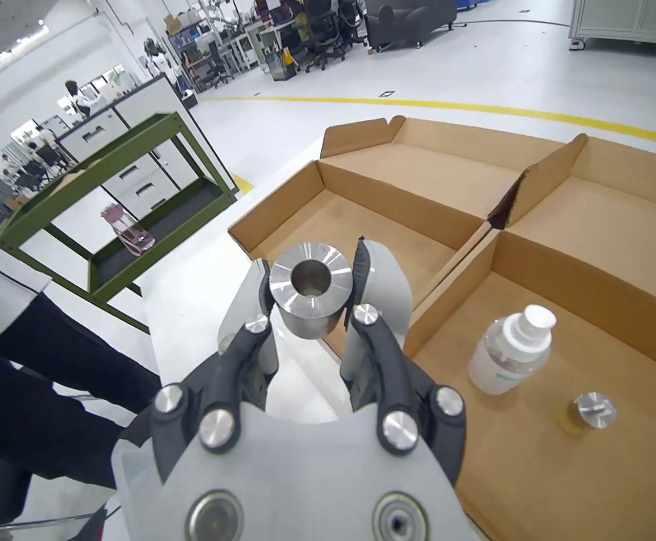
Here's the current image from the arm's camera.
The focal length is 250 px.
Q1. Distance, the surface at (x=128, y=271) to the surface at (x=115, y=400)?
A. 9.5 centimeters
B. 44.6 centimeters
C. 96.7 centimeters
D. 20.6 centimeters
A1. B

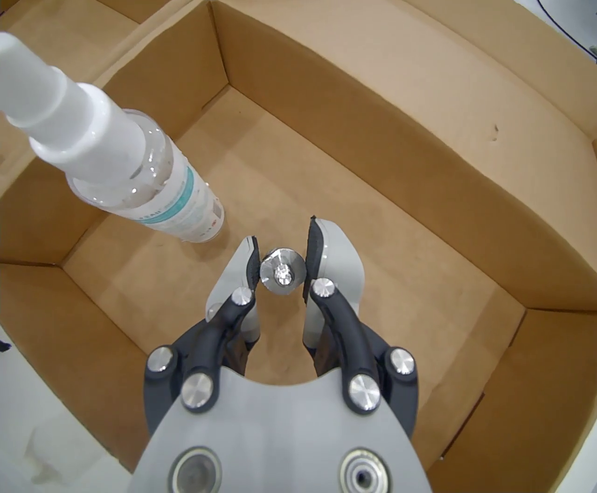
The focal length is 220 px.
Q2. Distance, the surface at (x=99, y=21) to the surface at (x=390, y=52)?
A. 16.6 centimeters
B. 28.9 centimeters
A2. B

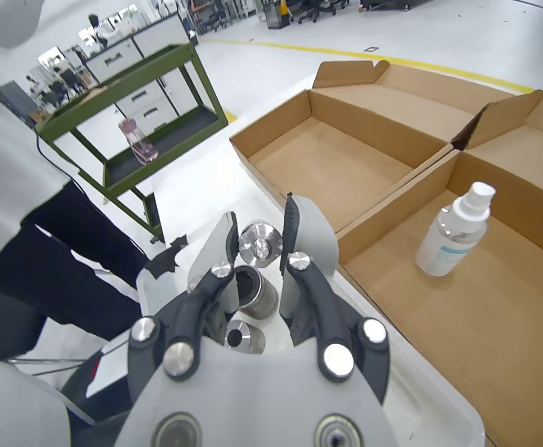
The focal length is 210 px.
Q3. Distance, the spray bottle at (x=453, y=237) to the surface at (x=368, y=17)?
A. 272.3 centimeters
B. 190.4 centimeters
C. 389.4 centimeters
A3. C

